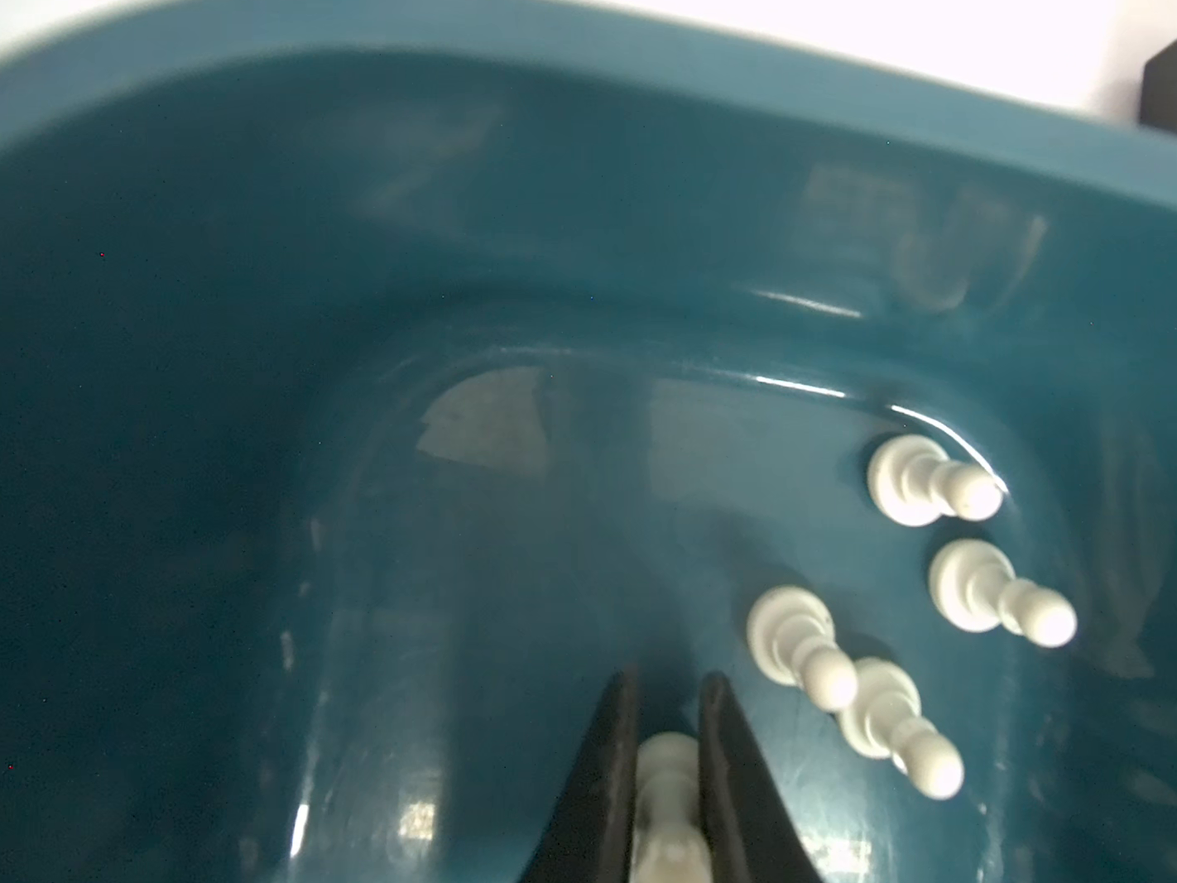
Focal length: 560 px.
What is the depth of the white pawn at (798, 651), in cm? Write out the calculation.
True size ≈ 2.2 cm
Edge pixels: (770, 590), (826, 711)
Apparent size = √((826 − 770)² + (711 − 590)²) = 133 px
Depth = focal length × true size / apparent size = 560 × 2.2 / 133 = 9.3 cm
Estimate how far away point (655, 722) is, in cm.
10.1
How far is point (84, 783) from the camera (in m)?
0.065
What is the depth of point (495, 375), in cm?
9.9
